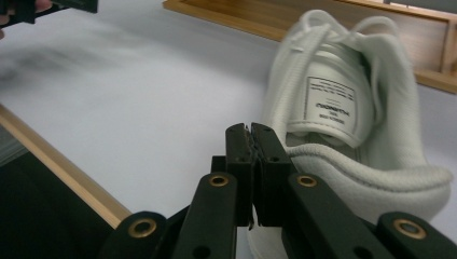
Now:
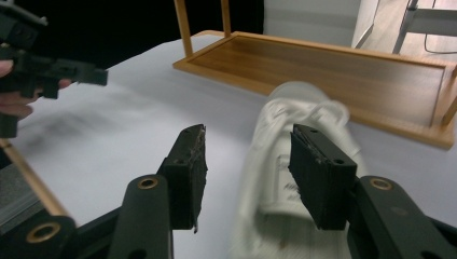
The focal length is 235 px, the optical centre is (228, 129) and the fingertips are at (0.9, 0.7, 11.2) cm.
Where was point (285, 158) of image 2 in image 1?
[315, 78]
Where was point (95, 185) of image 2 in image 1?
[91, 122]
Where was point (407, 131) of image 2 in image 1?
[420, 75]
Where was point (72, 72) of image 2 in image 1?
out of view
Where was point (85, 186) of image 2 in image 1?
[79, 124]
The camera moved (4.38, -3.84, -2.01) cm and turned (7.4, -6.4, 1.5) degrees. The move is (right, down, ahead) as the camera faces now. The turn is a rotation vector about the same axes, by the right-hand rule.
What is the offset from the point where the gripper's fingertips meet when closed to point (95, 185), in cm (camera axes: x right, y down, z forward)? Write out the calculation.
Same point in image 1: (91, 122)
Lens distortion: small
Without the rotation = (91, 122) rotated by (-7.4, 6.4, -1.5) degrees = (124, 155)
Shift in y = 155 - 185 = -30 px
Pixels from centre = 155 - 129 = 26 px
Depth = (focal length * move down - pixels from centre * move ahead) / shift = (235 * (-3.84) - 26 * (-2.01)) / (-30) = (-902.4 - (-52.26)) / (-30) = -850.14 / (-30) = 28.3 cm
Right of the camera = (x - centre x) * depth / focal length = (95 - 228) * 28.3 / 235 = -16.0 cm
Down from the camera = (y - centre y) * depth / focal length = (185 - 129) * 28.3 / 235 = 6.7 cm
From the fingertips = (right, down, depth) - fingertips = (-16.0, 6.7, 28.3) - (0.9, 0.7, 11.2) = (-16.9, 6.0, 17.1) cm
Between the fingers? no
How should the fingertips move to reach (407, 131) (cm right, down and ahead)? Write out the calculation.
Same point in image 1: (420, 75)
Lens distortion: small
Without the rotation = (420, 75) rotated by (-7.4, 6.4, -1.5) degrees = (462, 97)
Shift in x = 462 - 407 = 55 px
Pixels from centre = 462 - 228 = 234 px
Depth = (focal length * move right - pixels from centre * move ahead) / shift = (235 * 4.38 - 234 * (-2.01)) / 55 = (1029.3 - (-470.34)) / 55 = 1499.64 / 55 = 27.3 cm
Right of the camera: about 21.1 cm
Down from the camera: about 0.2 cm
From the fingertips = (right, down, depth) - fingertips = (21.1, 0.2, 27.3) - (0.9, 0.7, 11.2) = (20.2, -0.5, 16.1) cm
Between the fingers? no
